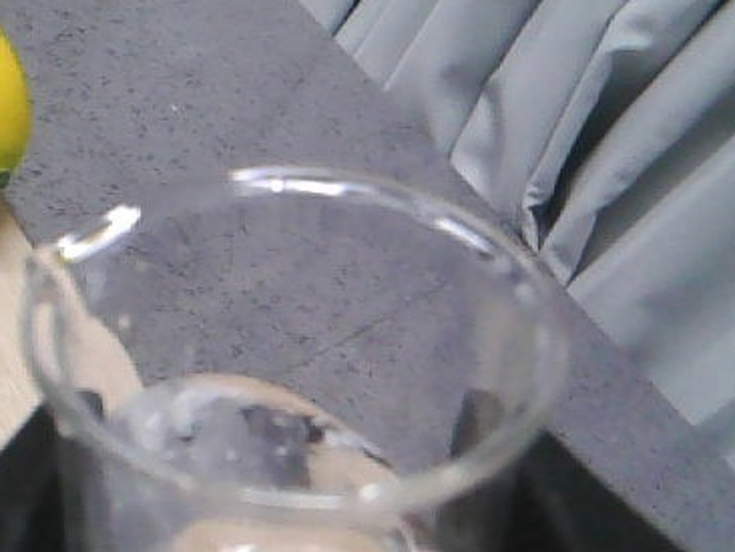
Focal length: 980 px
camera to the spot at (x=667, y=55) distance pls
Along the camera's viewing axis, the spot at (x=667, y=55) is 53.9 cm out.
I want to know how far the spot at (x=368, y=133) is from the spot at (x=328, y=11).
The actual distance between the spot at (x=368, y=133) and the spot at (x=328, y=11) is close to 11.8 cm.
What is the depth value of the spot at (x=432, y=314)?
In camera coordinates, the spot at (x=432, y=314) has a depth of 11.2 cm.
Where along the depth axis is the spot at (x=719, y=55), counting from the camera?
The depth of the spot at (x=719, y=55) is 52.0 cm.
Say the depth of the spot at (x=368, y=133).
In this image, the depth of the spot at (x=368, y=133) is roughly 59.9 cm.
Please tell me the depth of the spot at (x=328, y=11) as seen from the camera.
The camera depth at the spot at (x=328, y=11) is 66.4 cm.
